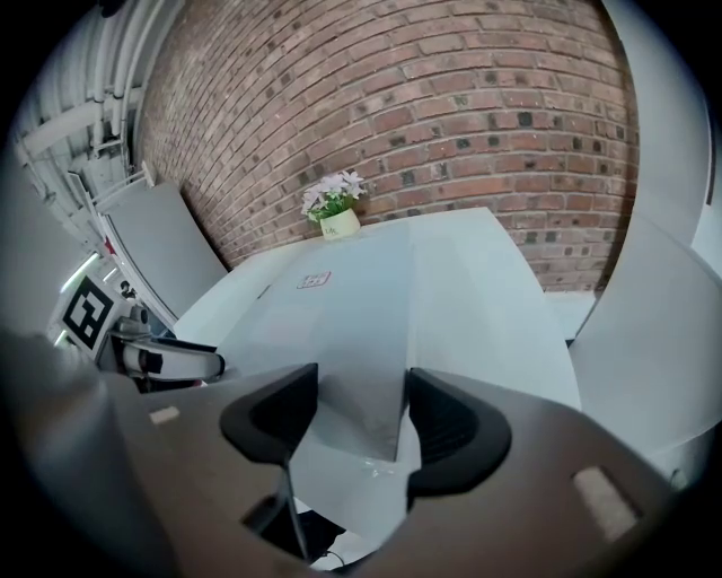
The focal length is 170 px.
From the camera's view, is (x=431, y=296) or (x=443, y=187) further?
(x=443, y=187)

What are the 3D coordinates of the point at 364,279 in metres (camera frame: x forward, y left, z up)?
(0.151, -0.001, 0.006)

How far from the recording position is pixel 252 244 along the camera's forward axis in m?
0.876

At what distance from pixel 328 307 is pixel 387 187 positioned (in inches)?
18.89

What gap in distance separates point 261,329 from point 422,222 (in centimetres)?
44.0

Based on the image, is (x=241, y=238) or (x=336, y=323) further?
(x=241, y=238)

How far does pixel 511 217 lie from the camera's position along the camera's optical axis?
1.310ft

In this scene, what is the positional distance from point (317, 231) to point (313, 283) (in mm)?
569

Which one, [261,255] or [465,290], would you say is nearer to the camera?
[465,290]

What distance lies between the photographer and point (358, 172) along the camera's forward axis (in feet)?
1.565

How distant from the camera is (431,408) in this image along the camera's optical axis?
0.065 metres

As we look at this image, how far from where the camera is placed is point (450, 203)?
44.9 cm

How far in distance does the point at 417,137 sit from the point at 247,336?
0.564 meters

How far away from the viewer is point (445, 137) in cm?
33.8

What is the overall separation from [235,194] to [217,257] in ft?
1.900

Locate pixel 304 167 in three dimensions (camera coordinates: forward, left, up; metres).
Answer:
(0.512, 0.209, 0.415)

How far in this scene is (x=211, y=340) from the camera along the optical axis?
339mm

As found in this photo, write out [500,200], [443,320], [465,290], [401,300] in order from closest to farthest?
[401,300] < [443,320] < [465,290] < [500,200]

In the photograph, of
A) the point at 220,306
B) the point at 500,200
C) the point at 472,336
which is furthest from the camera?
the point at 220,306

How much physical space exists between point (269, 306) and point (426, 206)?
19.92 inches

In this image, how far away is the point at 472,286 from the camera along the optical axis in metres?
0.206

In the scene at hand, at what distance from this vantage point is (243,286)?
0.550 metres

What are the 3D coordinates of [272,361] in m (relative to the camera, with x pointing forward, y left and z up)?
(0.122, 0.074, -0.062)
